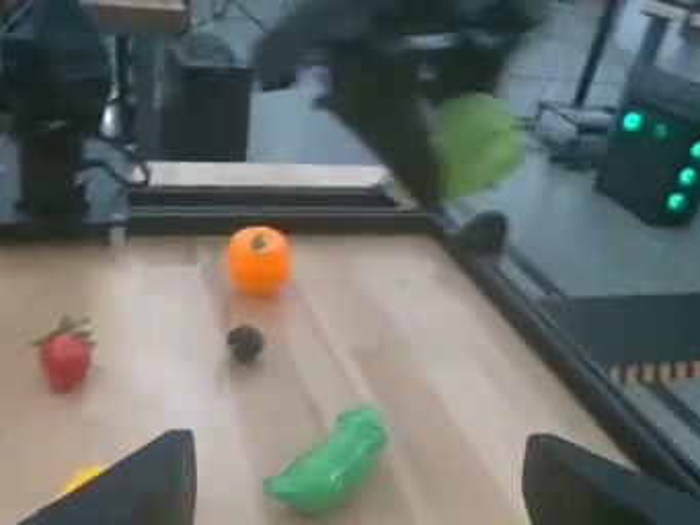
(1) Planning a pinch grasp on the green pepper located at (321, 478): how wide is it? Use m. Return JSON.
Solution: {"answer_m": 0.030}
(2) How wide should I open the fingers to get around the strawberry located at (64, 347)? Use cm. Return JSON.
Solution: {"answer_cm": 3.1}
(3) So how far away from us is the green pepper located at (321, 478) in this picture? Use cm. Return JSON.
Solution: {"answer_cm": 34.9}
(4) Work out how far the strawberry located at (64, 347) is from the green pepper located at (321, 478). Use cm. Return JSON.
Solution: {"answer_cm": 18.5}
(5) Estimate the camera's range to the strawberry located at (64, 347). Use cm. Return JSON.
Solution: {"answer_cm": 41.4}
